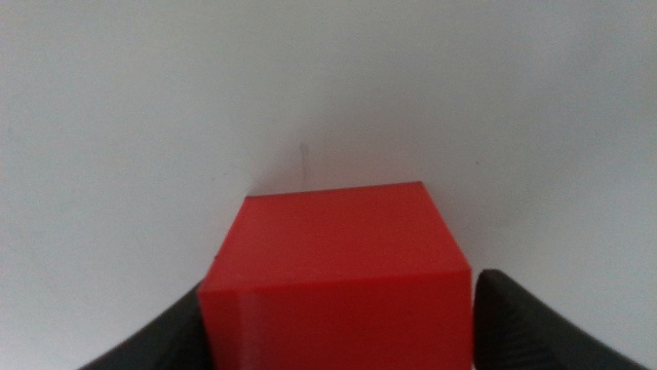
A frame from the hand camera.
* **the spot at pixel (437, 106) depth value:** 12.9 cm
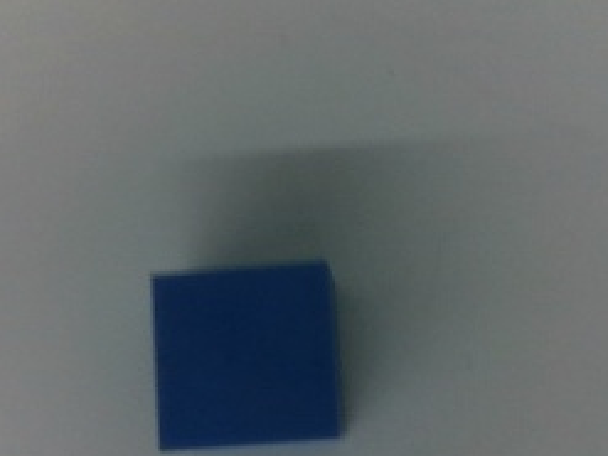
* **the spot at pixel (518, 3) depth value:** 35.8 cm
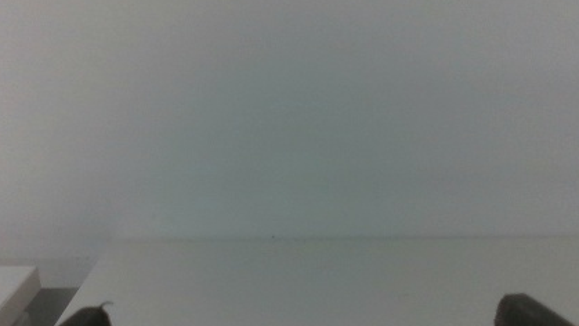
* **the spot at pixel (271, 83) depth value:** 61.1 cm
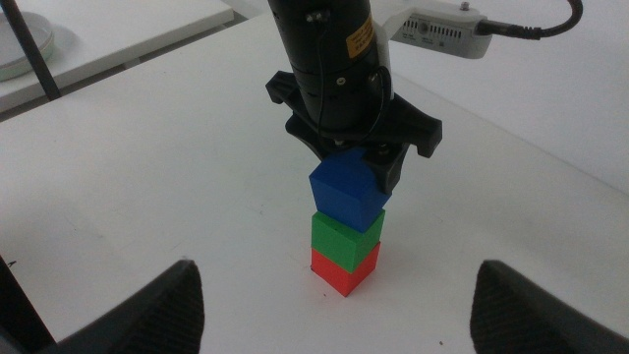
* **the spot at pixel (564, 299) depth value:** 47.7 cm
